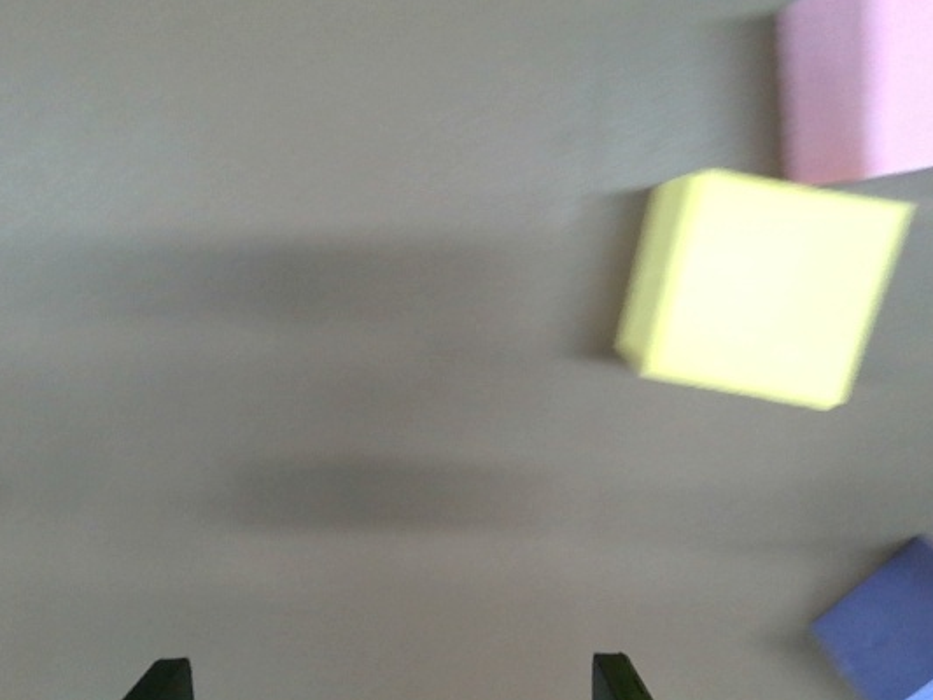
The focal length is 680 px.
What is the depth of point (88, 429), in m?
0.301
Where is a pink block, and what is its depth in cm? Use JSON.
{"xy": [890, 88], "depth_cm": 18.7}
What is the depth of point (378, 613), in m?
0.311
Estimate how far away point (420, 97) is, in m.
0.249
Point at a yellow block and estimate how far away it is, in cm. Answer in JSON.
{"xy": [757, 286], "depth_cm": 20.4}
